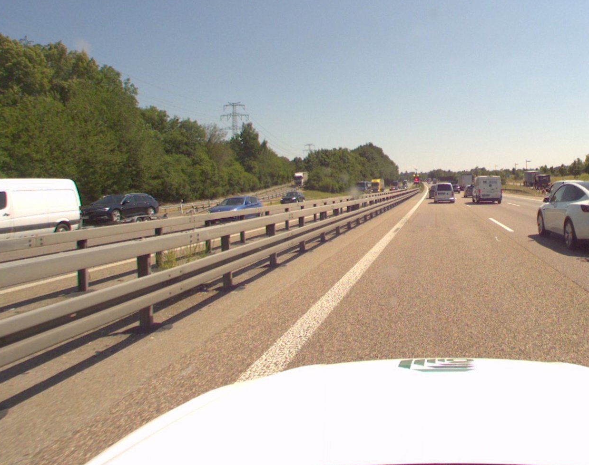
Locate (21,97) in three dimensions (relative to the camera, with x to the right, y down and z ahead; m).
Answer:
(-26.24, -14.00, 56.01)

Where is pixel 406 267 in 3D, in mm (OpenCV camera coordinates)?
(2158, 679, 8664)

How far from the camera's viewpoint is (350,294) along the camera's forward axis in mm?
6830

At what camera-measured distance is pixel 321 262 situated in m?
9.97

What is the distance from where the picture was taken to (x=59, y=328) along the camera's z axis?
4311 mm

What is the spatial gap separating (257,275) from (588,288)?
5.66 metres

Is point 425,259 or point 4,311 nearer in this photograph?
point 4,311

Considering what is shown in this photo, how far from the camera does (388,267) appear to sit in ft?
28.3

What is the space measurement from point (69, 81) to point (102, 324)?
6091 centimetres

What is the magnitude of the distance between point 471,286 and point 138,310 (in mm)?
4253

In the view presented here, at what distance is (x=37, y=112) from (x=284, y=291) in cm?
4622

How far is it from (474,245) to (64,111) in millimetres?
54469

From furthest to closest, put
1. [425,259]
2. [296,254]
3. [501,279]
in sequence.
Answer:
[296,254]
[425,259]
[501,279]

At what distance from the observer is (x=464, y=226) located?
55.1 ft

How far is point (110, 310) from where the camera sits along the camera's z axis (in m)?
4.74

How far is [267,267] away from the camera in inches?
373

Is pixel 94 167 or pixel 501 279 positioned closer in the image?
pixel 501 279

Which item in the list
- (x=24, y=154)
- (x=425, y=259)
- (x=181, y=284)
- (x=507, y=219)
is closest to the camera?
(x=181, y=284)

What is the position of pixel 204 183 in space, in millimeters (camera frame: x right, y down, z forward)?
(-13876, -8529, 86075)

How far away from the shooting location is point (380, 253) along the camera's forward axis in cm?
1057

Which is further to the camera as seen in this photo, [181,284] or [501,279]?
[501,279]

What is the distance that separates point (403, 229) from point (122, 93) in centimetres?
5207

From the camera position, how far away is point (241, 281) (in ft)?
27.6
